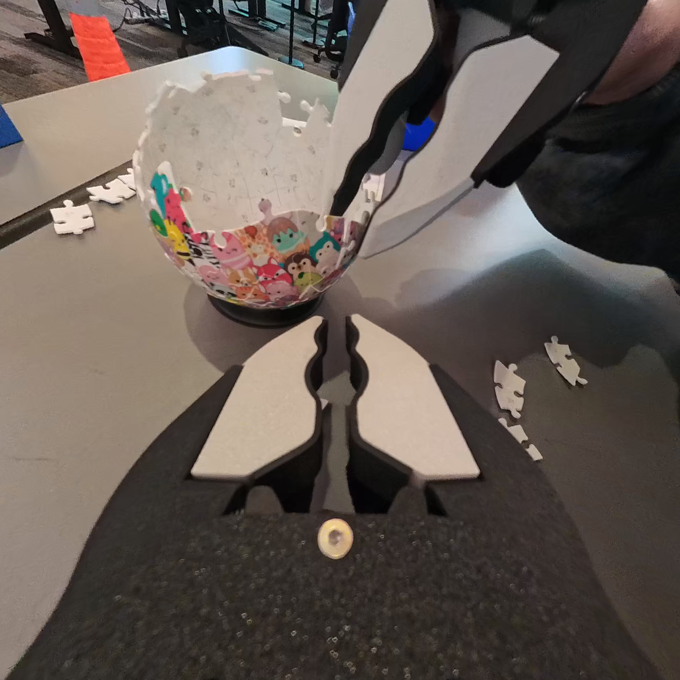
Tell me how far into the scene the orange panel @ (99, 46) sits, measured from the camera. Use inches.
~47.6 in
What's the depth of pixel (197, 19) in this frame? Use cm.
~233.7 cm
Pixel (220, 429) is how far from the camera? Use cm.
~7.3 cm
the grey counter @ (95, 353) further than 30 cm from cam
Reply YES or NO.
NO
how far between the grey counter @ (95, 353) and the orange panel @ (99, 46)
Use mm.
~1844 mm
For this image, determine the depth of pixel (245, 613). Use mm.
~41 mm
